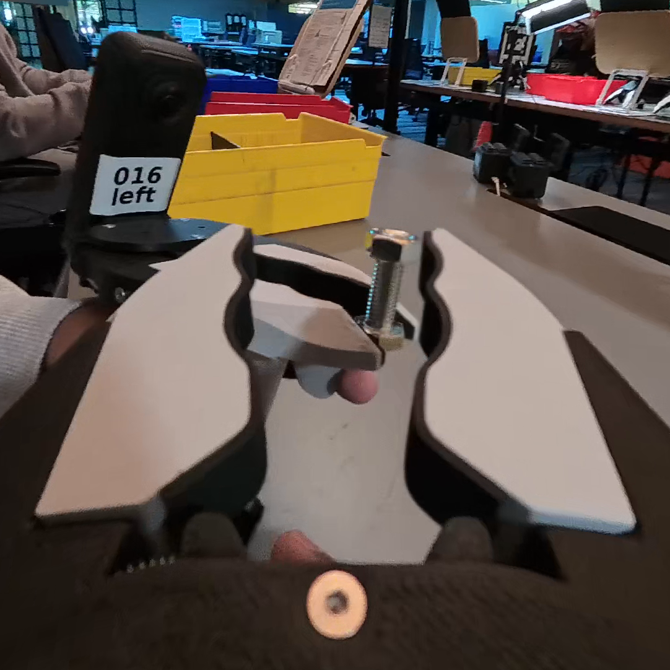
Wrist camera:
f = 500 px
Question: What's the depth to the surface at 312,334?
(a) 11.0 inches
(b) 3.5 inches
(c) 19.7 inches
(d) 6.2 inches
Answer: (d)

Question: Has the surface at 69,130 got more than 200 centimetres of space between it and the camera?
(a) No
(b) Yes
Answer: (a)

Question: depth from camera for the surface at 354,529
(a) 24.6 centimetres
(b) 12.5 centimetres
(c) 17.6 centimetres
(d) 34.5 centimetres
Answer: (a)

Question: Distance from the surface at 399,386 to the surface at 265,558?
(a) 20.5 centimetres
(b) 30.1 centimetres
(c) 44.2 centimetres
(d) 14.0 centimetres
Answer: (d)

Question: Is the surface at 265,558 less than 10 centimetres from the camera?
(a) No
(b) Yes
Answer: (a)

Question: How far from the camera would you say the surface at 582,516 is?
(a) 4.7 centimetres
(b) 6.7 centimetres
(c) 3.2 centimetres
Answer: (b)

